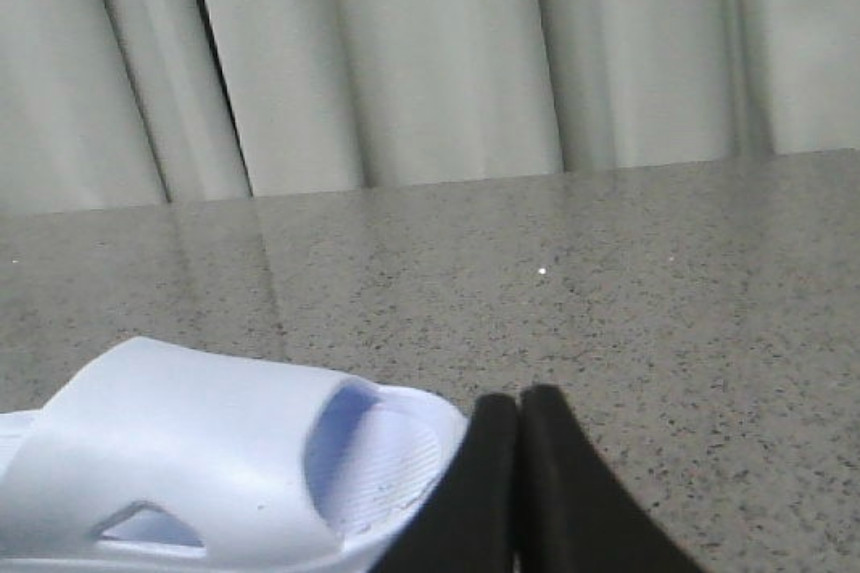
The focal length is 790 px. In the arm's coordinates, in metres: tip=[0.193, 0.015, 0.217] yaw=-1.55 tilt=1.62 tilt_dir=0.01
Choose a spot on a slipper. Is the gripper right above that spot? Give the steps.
Slipper: at (187, 488)
Going straight down, the gripper lands: below the picture
Error right in the picture ≈ -0.101 m
Error up in the picture ≈ 0.089 m
Picture right, in the arm's axes = (cos(yaw), sin(yaw)) = (cos(-1.55), sin(-1.55)) = (0.021, -1.000)
Picture up, in the arm's axes = (-sin(yaw), cos(yaw)) = (1.000, 0.021)
Move = error right × picture right + error up × picture up = -0.101 × (0.021, -1.000) + 0.089 × (1.000, 0.021) = (0.087, 0.103) m
Goal = tip + move = (0.193, 0.015) + (0.087, 0.103) = (0.280, 0.118) m
Length of the move = √(0.087² + 0.103²) = 0.135 m
Lined up (within 0.02 m)? 0.135 ≥ 0.02, so no
